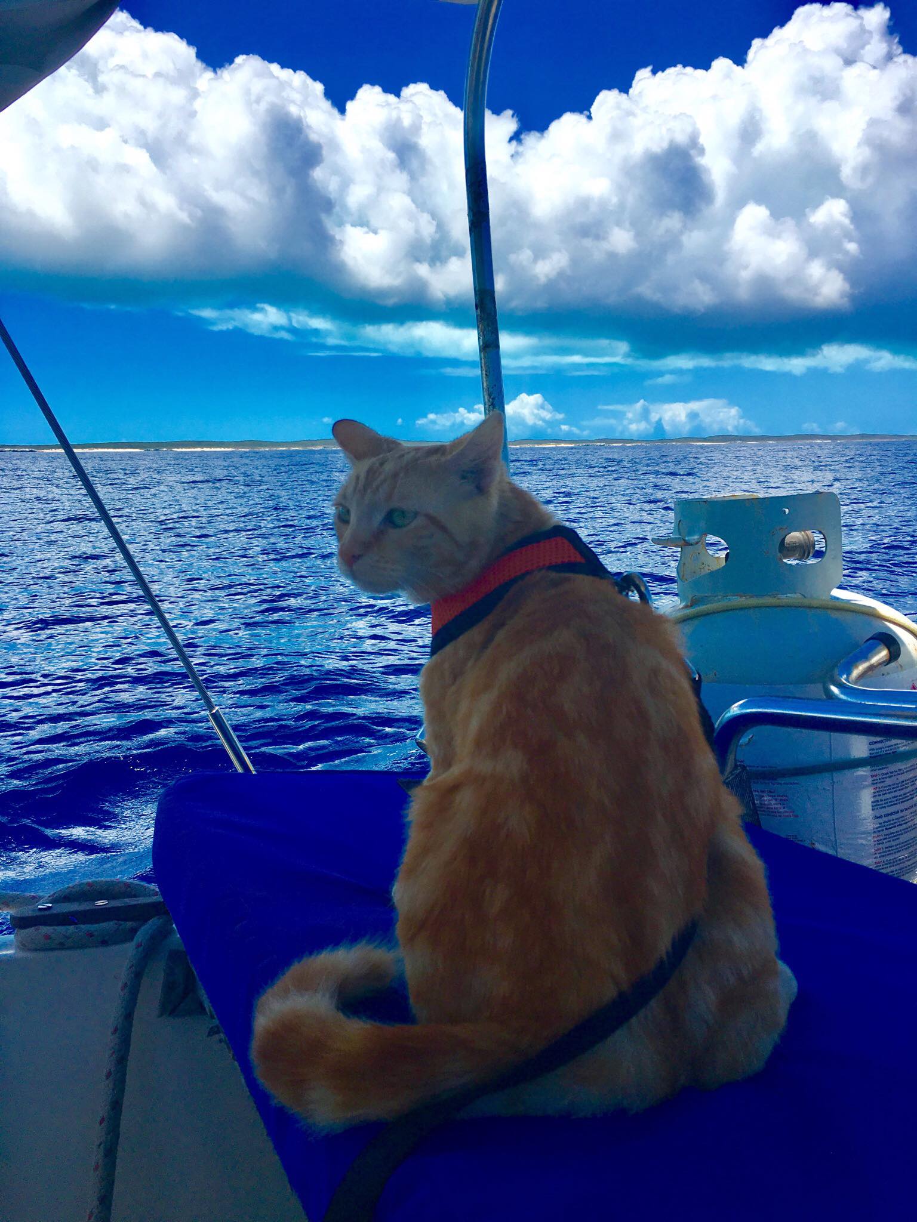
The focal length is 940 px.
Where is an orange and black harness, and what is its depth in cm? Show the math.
Position in the image: (514, 571)
Edges: (433, 615), (594, 554)
Span in the image = sqrt((594 - 433)^2 + (615 - 554)^2) = 172 px
Physical span ≈ 12.0 cm
Depth = focal length * physical span / span in the image = 940 * 12.0 / 172 = 65.6 cm
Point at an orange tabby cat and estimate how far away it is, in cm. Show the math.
Position in the image: (531, 835)
Edges: (487, 419), (565, 1108)
Span in the image = sqrt((565 - 487)^2 + (1108 - 419)^2) = 693 px
Physical span ≈ 39.3 cm
Depth = focal length * physical span / span in the image = 940 * 39.3 / 693 = 53.3 cm
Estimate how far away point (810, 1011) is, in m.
0.628
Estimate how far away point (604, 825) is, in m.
0.501
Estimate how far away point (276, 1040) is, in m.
0.525
